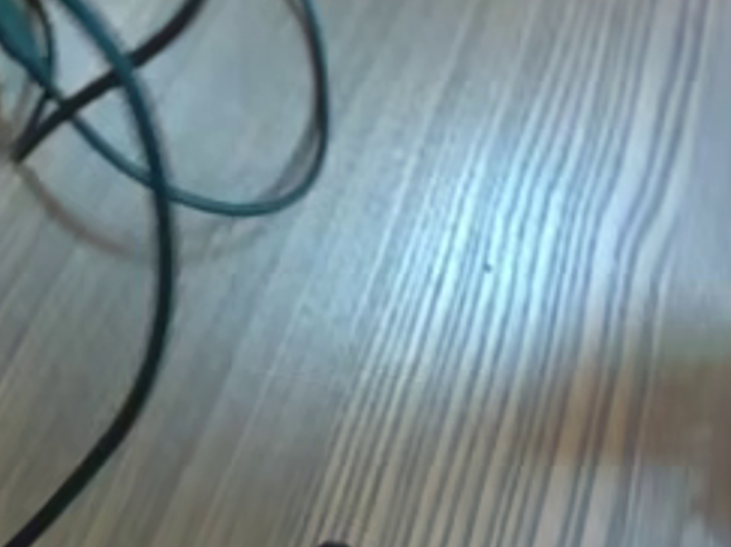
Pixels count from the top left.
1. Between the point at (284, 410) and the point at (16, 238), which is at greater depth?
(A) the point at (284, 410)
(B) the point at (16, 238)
A
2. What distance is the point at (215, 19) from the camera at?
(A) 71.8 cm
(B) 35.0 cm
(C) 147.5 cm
B
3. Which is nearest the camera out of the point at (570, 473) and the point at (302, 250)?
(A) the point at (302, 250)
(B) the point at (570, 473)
A
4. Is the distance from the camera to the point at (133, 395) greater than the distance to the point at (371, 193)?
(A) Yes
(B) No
B
